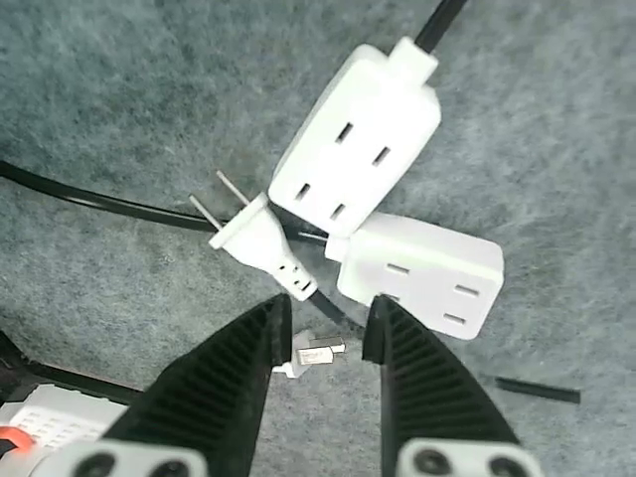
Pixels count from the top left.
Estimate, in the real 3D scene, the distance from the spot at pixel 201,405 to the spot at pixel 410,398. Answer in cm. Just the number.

4.1

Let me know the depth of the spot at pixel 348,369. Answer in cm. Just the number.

20.1

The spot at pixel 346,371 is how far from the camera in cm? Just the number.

20.2

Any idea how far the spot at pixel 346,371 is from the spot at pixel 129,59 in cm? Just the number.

14.8

